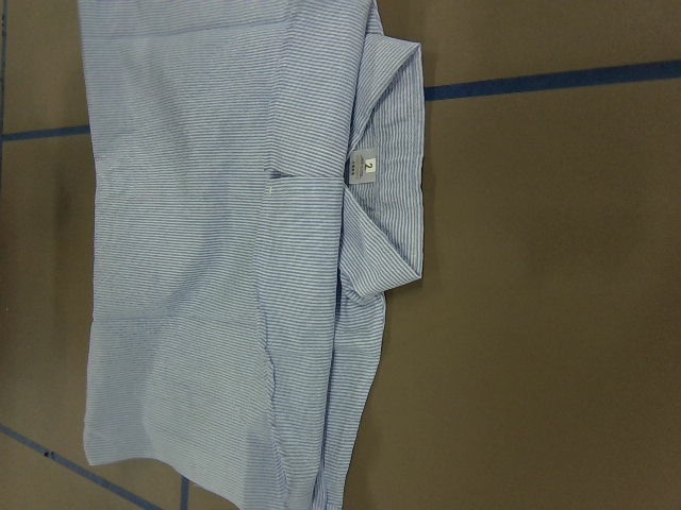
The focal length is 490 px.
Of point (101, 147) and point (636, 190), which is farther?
point (101, 147)

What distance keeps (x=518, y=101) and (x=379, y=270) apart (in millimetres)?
146

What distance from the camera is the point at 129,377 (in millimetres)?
495

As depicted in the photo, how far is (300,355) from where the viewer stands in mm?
368

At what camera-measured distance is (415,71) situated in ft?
1.157

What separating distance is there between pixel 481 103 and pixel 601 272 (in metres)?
0.133

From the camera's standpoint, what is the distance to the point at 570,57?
0.301 meters

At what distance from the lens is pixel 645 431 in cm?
28.1

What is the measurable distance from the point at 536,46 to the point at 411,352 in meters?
0.221

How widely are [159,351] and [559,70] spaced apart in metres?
0.410

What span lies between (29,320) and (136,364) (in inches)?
9.49

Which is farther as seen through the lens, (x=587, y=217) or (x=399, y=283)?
(x=399, y=283)

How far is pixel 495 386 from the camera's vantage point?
32.5 centimetres

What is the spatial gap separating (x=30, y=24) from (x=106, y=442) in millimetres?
525

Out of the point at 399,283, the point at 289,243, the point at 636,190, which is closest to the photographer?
the point at 636,190

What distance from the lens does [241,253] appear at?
423mm

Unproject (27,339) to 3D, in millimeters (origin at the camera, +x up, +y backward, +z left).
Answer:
(-111, -632, 405)

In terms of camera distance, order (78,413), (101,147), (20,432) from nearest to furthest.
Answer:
(101,147), (78,413), (20,432)

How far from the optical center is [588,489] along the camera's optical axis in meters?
0.296

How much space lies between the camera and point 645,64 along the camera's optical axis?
0.919 feet

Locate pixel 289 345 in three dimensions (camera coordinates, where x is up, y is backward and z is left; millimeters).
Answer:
(-70, -373, 39)

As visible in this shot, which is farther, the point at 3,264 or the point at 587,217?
the point at 3,264

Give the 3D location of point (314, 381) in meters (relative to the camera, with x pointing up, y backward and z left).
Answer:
(-0.097, -0.372, 0.021)
